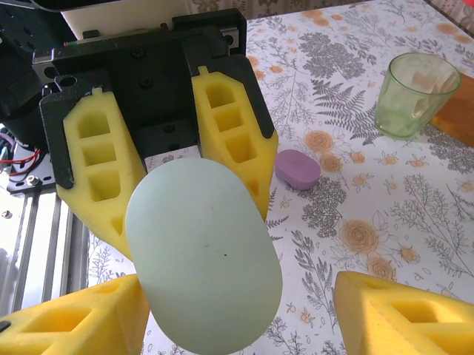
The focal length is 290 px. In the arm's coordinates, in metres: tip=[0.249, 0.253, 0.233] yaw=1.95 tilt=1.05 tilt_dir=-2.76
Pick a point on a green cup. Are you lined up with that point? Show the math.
Green cup: pixel (420, 81)
Spot straight below the gripper: (242, 287)
Offset right in the picture ~ 0.246 m
Offset up in the picture ~ 0.299 m
Picture right, in the arm's axes = (cos(yaw), sin(yaw)) = (cos(1.95), sin(1.95)) = (-0.370, 0.929)
Picture up, in the arm's axes = (-sin(yaw), cos(yaw)) = (-0.929, -0.370)
Move = offset right * picture right + offset up * picture up = 0.246 * (-0.370, 0.929) + 0.299 * (-0.929, -0.370) = (-0.369, 0.118) m
Target = tip + move = (0.249, 0.253) + (-0.369, 0.118) = (-0.120, 0.371) m
Length of the move = sqrt((-0.369)**2 + 0.118**2) = 0.387 m
Lined up (within 0.02 m)? 0.387 >= 0.02, so no
